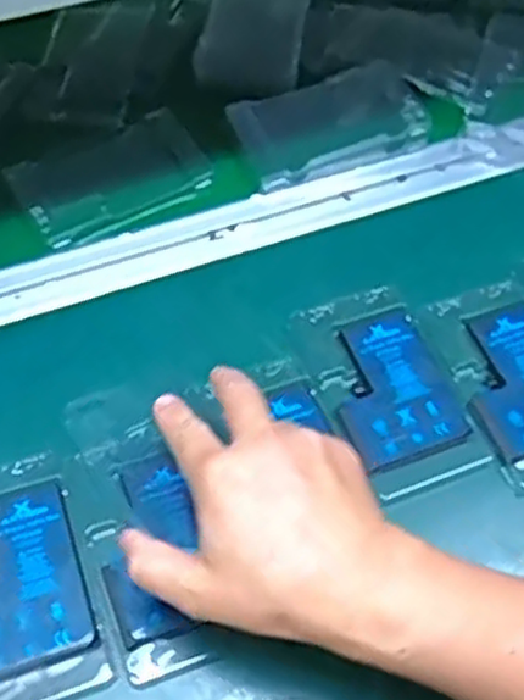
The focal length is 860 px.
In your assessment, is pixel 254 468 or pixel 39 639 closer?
pixel 254 468

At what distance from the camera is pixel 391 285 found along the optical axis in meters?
0.537

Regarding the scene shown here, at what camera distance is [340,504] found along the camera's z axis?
36.7 cm

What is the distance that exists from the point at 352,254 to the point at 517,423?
0.147 m

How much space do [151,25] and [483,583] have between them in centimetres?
49.1

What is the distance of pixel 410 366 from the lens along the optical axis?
20.07 inches

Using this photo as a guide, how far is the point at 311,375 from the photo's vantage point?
50.4 cm

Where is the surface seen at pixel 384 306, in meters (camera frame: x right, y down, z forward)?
(0.074, -0.026, 0.529)

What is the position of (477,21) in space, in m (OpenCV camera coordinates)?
(0.164, -0.250, 0.667)

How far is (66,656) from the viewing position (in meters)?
0.417

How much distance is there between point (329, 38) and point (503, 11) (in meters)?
0.134

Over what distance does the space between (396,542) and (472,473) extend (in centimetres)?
13.0

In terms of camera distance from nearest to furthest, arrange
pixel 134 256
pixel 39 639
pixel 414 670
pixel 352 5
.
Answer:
pixel 414 670, pixel 39 639, pixel 134 256, pixel 352 5

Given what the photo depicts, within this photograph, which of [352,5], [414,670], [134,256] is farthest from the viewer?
[352,5]

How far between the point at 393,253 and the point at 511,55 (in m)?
0.201

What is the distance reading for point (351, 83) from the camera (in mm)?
613

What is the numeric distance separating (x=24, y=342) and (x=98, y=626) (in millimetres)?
186

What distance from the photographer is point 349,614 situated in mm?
347

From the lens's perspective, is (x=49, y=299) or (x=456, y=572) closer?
(x=456, y=572)

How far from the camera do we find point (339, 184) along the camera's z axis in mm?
597

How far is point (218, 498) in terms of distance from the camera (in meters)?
0.363

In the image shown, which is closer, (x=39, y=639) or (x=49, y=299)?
(x=39, y=639)

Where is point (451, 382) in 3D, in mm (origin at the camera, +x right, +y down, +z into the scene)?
(111, 19, 509)
